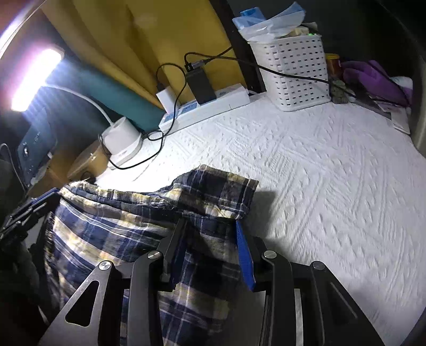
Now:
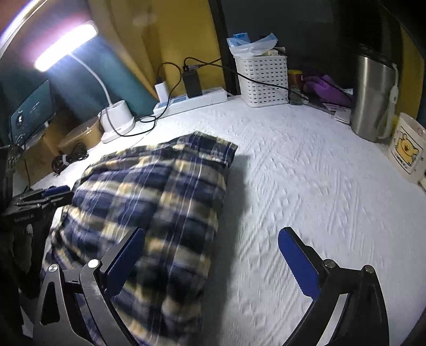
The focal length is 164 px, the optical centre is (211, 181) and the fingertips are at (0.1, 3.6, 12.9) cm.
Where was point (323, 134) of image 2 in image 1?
[385, 156]
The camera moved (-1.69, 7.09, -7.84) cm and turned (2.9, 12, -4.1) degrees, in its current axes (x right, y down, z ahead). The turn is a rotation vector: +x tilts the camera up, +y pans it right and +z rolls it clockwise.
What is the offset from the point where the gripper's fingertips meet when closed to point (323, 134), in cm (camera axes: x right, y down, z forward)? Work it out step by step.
In image 1: (385, 156)
Lens distortion: too large to triangulate
Estimated depth ≈ 21.9 cm
Right of the camera ≈ 18.8 cm
Down from the camera ≈ -8.0 cm
Offset = (right, down, depth) - fingertips = (18.8, -8.0, 21.9) - (0.1, 3.6, 12.9) = (18.7, -11.6, 9.0) cm
Would closing now pinch that exact spot? no
